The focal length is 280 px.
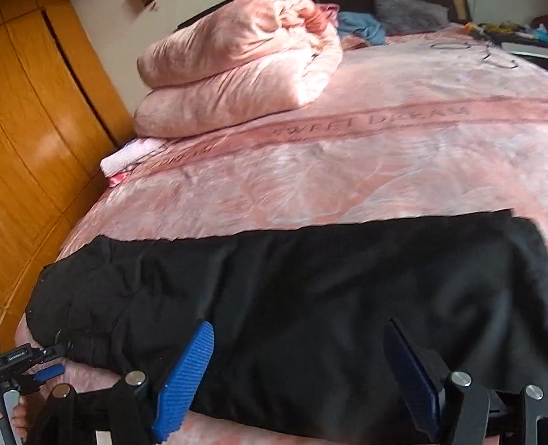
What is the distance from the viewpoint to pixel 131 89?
2126 mm

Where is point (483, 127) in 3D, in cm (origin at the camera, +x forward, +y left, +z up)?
(35.5, -34.2, 17.2)

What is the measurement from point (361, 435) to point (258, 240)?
0.721 feet

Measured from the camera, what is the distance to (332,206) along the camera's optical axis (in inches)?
13.74

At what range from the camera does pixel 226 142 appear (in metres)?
0.674

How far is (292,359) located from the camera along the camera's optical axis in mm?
192

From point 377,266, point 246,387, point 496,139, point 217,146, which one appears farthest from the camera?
point 217,146

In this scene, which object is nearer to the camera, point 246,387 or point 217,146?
point 246,387

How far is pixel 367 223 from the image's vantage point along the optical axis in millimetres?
262

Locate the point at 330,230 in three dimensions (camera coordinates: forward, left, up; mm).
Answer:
(272, -55, -8)

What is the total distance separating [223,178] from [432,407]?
50.6 centimetres

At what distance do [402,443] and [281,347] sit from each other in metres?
0.118

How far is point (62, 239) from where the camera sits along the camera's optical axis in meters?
1.555

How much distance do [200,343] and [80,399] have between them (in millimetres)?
52

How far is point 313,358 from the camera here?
186 millimetres

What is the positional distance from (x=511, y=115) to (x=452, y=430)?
1.873 feet

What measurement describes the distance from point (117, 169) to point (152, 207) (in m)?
0.483

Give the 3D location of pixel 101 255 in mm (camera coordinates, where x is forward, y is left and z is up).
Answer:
(453, 326, -53)

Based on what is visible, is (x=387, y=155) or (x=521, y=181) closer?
(x=521, y=181)

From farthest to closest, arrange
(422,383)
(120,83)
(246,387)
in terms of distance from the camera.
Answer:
(120,83), (246,387), (422,383)

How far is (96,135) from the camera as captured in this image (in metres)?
1.902

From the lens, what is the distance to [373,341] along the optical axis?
17.6cm
